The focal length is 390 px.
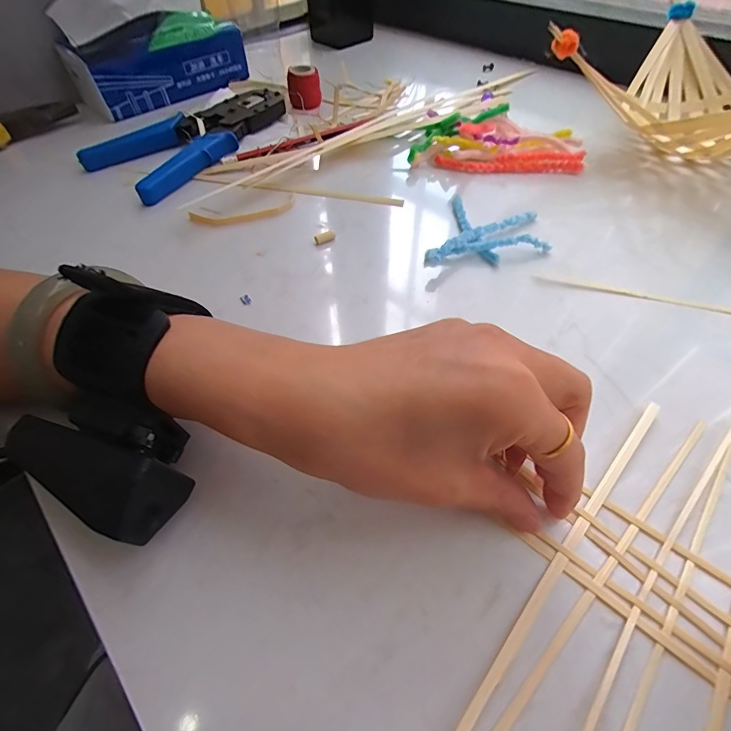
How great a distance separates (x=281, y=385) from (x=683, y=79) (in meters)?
0.498

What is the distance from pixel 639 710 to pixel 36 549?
1294 mm

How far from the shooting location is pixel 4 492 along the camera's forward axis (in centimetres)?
99.8

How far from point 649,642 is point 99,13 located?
0.626 m

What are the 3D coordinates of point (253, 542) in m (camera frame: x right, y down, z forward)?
(-0.046, 0.073, 0.160)

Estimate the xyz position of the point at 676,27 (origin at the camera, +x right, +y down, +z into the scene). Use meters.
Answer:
(0.299, -0.326, 0.371)

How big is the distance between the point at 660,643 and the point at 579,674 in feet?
0.105

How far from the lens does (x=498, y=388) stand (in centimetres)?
11.2

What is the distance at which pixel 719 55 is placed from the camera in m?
0.365

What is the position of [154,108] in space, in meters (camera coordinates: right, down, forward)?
(-0.233, -0.284, 0.426)

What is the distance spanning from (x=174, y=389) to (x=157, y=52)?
1.527 feet

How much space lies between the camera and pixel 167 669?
136 mm

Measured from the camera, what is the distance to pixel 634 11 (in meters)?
0.407

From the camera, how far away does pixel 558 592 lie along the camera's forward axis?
0.481 feet

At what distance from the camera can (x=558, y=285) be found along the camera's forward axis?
25.0cm

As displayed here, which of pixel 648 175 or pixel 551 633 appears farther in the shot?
pixel 648 175

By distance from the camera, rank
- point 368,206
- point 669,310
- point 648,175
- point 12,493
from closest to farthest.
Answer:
point 669,310 < point 368,206 < point 648,175 < point 12,493

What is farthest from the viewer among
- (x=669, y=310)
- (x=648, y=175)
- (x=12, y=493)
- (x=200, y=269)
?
(x=12, y=493)

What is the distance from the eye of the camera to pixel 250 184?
0.313 metres

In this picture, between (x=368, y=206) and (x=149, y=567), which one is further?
(x=368, y=206)

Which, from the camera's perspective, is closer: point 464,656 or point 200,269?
point 464,656

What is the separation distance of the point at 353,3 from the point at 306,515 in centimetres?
66.6

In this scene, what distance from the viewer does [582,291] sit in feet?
0.803
